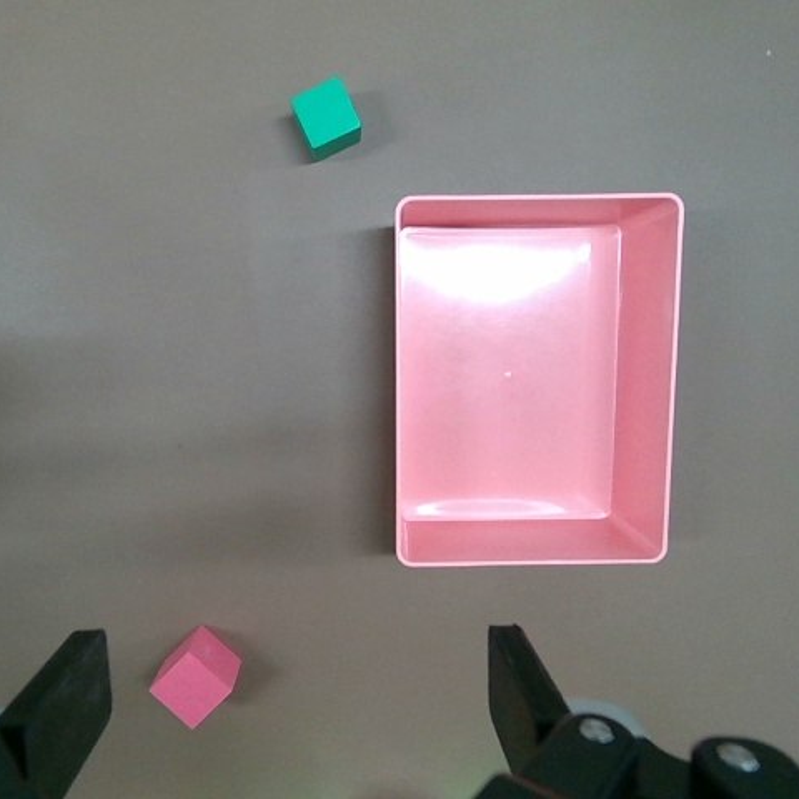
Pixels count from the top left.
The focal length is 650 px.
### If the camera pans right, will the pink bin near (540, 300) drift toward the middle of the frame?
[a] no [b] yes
[b]

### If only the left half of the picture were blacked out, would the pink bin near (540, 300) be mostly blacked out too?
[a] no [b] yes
[a]

